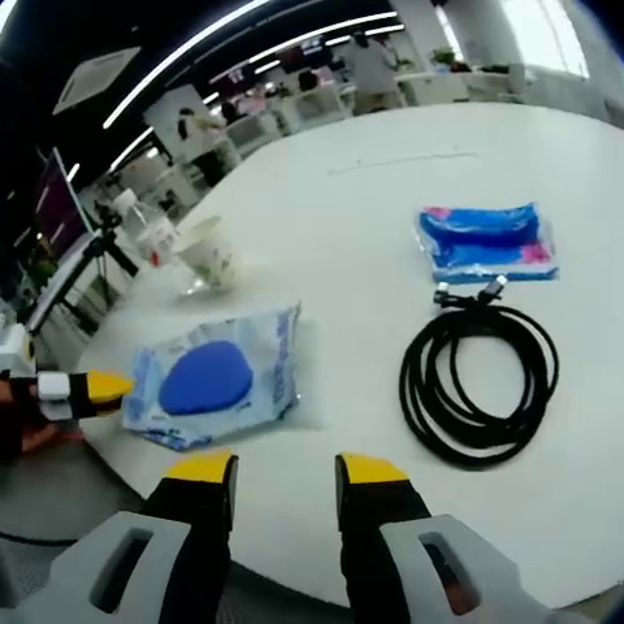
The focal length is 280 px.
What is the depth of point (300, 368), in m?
0.22
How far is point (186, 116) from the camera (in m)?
2.35
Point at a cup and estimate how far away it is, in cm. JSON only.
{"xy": [204, 250], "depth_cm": 29.5}
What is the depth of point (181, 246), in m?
0.32
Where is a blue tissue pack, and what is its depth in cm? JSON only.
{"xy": [472, 246], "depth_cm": 20.0}
